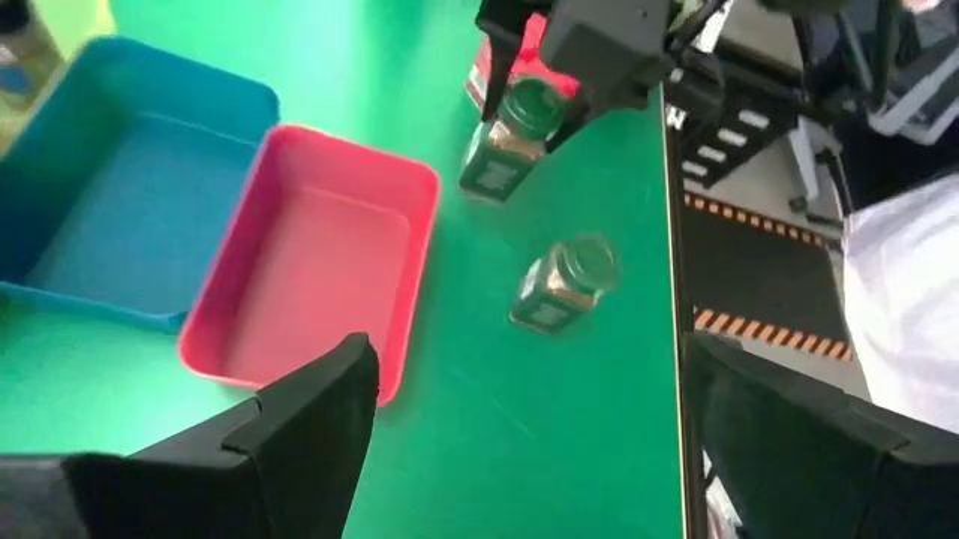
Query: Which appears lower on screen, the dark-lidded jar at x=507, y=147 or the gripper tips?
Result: The gripper tips.
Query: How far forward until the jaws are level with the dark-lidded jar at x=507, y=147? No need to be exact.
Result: 23 cm.
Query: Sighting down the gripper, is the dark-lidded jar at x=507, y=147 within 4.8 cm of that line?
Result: Yes.
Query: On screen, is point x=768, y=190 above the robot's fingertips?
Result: Yes.
